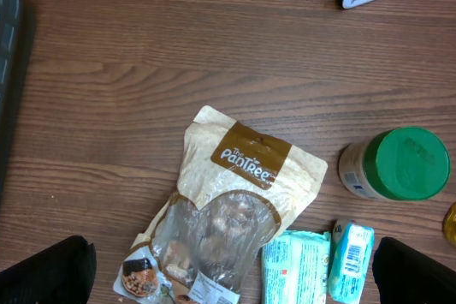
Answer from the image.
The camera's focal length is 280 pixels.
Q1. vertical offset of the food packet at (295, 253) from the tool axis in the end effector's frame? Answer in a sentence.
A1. The gripper's vertical error to the food packet at (295, 253), expressed in its own frame, is 14.7cm down.

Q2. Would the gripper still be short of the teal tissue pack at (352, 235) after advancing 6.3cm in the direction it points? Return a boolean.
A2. True

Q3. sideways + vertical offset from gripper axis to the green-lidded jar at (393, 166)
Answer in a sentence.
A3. Aligning the claw with the green-lidded jar at (393, 166) in the gripper frame takes 14.8cm to the right and 4.3cm down.

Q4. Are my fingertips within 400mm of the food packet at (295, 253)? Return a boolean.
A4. True

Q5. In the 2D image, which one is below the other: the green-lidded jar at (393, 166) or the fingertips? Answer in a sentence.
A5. In the 2D image, the fingertips are below the green-lidded jar at (393, 166).

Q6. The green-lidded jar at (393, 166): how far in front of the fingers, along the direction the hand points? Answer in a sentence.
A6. Ignoring sideways offset, the green-lidded jar at (393, 166) is ahead of the fingertips along the gripper's axis by 14.1cm.

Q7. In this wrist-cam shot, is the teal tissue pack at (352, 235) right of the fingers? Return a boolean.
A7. True

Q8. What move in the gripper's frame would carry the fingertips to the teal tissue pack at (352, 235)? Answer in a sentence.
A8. The TCP reaches the teal tissue pack at (352, 235) after a tool-frame translation of 12.4cm to the right, 11.6cm down and 13.6cm forward.

